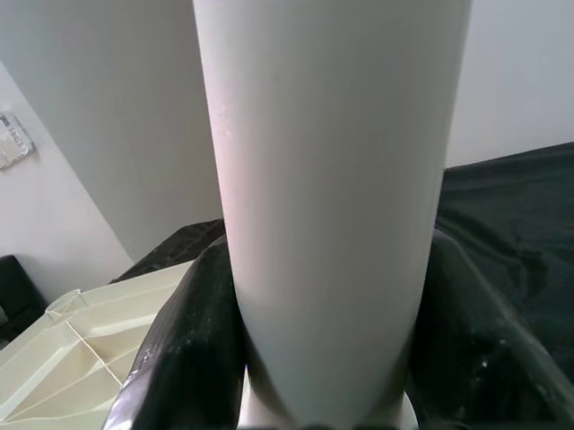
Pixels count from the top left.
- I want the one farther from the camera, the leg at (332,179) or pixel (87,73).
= pixel (87,73)
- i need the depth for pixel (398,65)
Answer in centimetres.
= 5.0
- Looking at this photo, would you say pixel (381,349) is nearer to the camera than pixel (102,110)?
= Yes.
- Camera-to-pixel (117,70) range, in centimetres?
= 80.7
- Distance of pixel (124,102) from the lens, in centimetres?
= 81.5
